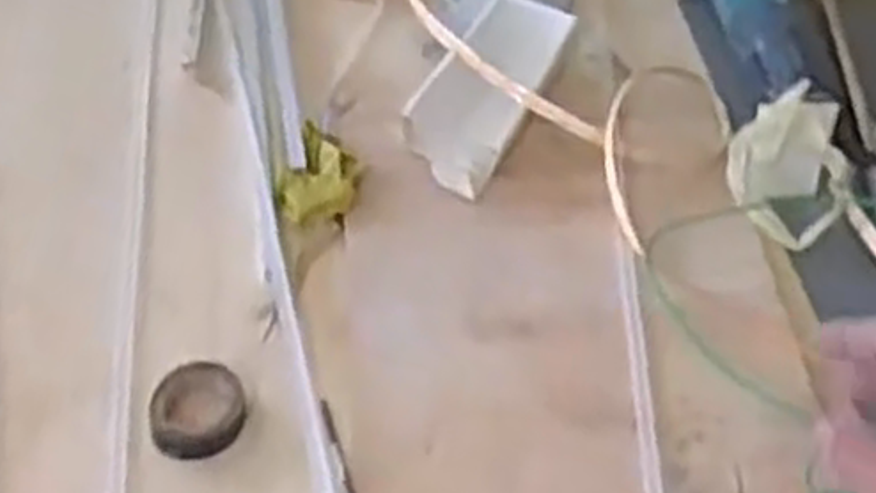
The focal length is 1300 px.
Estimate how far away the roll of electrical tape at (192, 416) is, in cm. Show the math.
Edges: (147, 410), (249, 410)
Real size ≈ 5.5 cm
Apparent size = 249 − 147 = 102 px
Depth = focal length × real size / apparent size = 1300 × 5.5 / 102 = 70.1 cm
